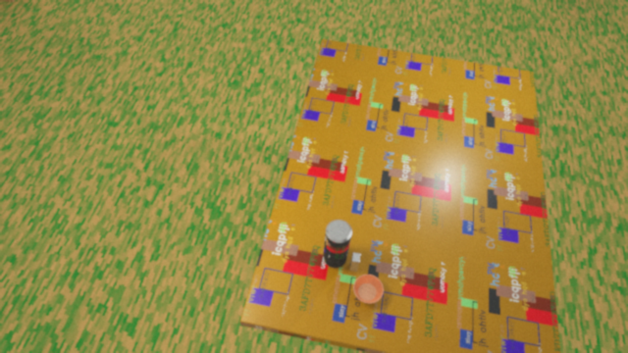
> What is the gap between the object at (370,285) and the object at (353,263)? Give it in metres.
0.018
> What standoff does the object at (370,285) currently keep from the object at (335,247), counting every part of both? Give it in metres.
0.046
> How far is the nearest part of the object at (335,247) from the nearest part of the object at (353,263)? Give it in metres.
0.010
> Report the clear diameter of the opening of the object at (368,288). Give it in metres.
0.060
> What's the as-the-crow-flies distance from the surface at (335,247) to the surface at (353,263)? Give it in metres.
0.078
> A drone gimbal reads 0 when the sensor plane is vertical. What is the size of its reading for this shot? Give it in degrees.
56
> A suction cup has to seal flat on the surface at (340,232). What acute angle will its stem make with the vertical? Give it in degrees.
0
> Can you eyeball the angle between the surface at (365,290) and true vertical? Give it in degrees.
89
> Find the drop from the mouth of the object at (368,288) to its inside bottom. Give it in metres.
0.020
